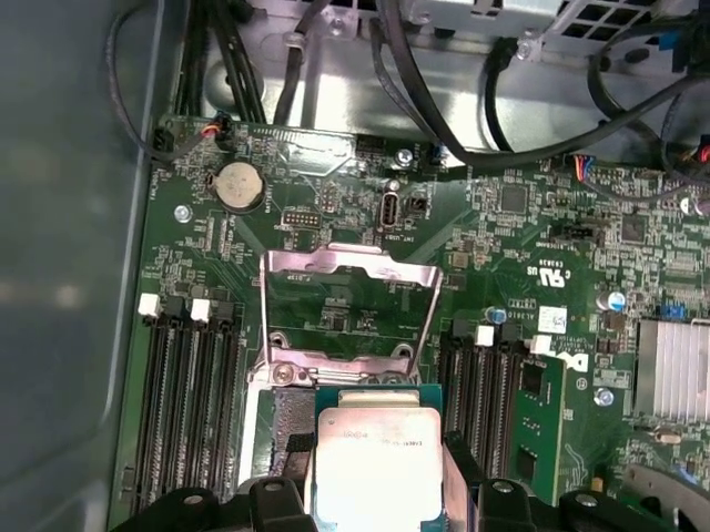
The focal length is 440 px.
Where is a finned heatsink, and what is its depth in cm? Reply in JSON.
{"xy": [671, 371], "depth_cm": 18.8}
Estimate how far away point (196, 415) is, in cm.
18.5
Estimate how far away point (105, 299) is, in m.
0.171
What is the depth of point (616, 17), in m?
0.195
